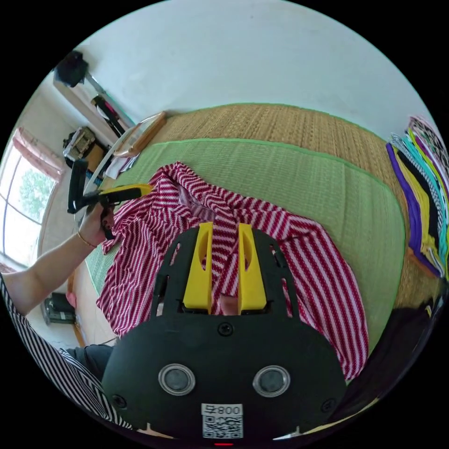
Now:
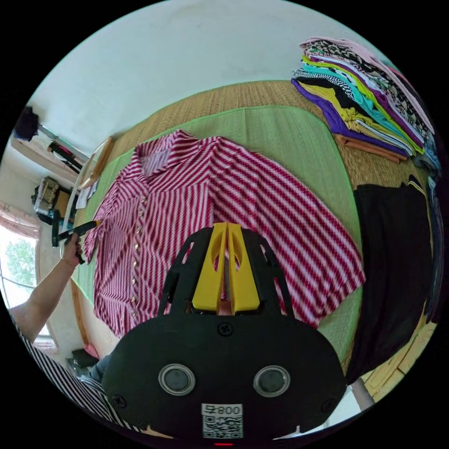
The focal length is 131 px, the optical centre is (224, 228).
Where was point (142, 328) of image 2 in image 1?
on the gripper
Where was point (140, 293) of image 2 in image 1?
hidden
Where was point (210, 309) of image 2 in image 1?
on the gripper
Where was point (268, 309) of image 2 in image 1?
on the gripper
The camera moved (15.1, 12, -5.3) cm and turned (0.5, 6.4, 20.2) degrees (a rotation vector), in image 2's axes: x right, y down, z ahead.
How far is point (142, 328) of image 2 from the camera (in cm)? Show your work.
Match in image 1: it moves with the camera, so can't triangulate
Depth by eye ≈ 4.1 cm
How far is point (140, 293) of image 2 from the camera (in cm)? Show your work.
Match in image 1: hidden, so can't triangulate
Depth by eye ≈ 28.9 cm
